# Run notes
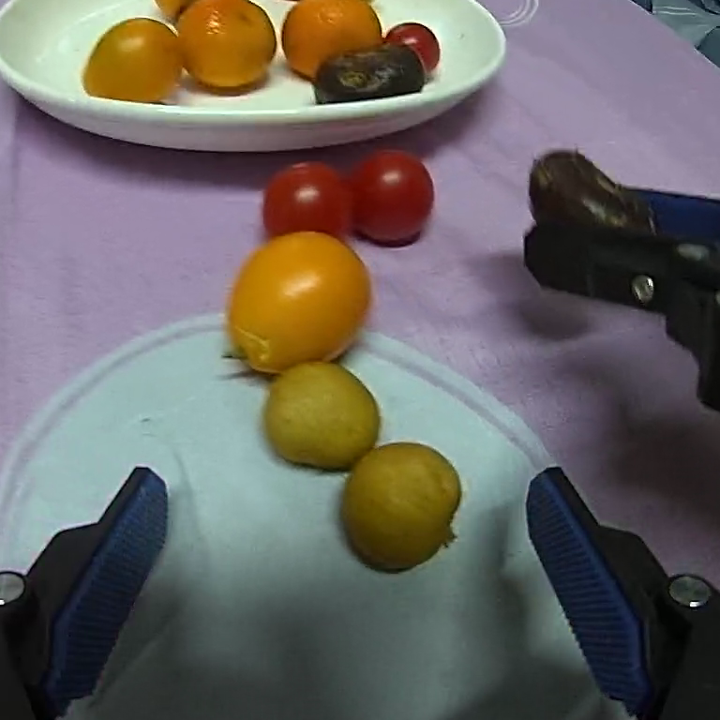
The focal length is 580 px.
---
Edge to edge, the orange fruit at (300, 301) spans 37 mm.
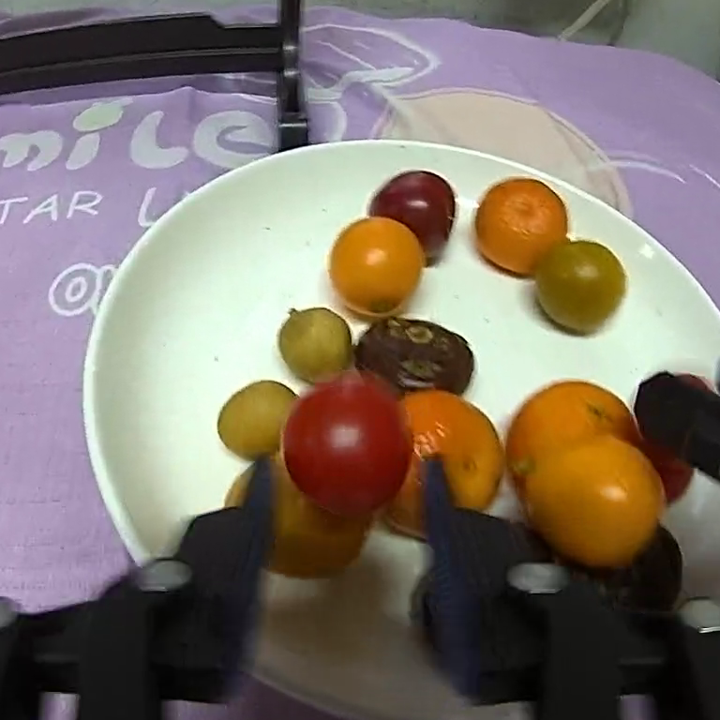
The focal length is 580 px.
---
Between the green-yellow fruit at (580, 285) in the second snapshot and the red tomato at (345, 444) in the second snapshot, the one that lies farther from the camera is the green-yellow fruit.
